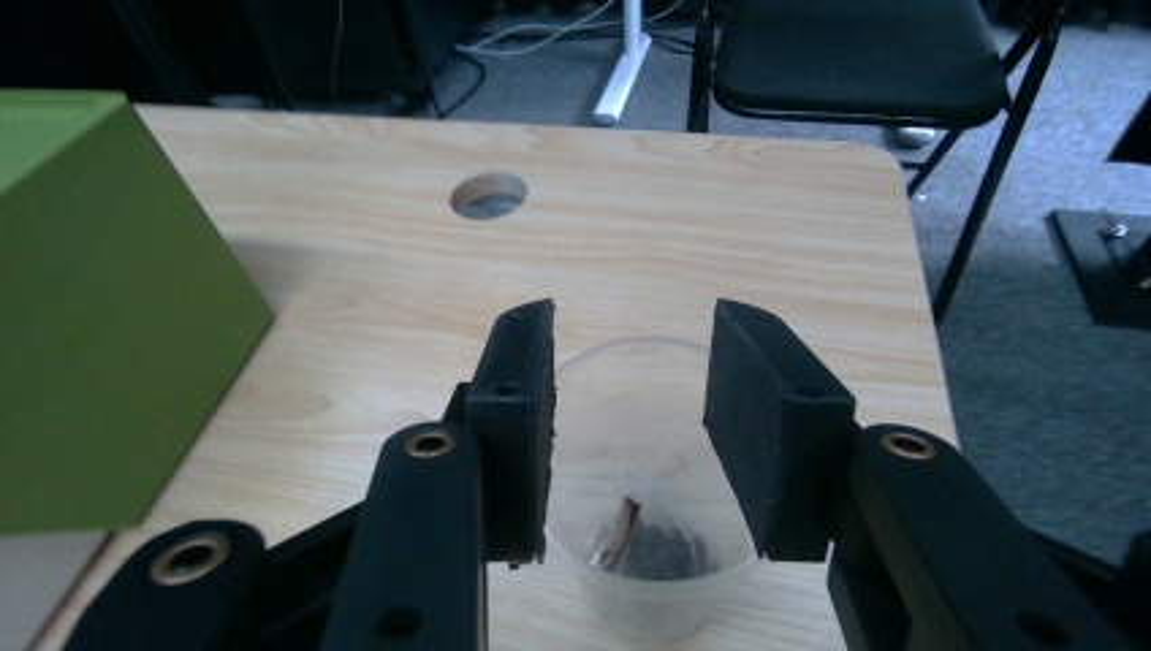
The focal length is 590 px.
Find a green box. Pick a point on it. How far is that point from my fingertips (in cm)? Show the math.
Where the fingertips would meet: at (621, 359), depth: about 11.2 cm
Green box: at (134, 307), depth: about 23.5 cm
Forward = object depth - fingertip depth = 23.5 - 11.2 = 12.3 cm
Right of the fingertips: about -18.5 cm
Down from the fingertips: about -1.3 cm
Straight-line distance = sqrt(forward^2 + right^2 + down^2) = sqrt(12.3^2 + (-18.5)^2 + (-1.3)^2) = 22.3 cm
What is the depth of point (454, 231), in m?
0.36
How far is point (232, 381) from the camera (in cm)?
29.1
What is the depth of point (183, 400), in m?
0.26
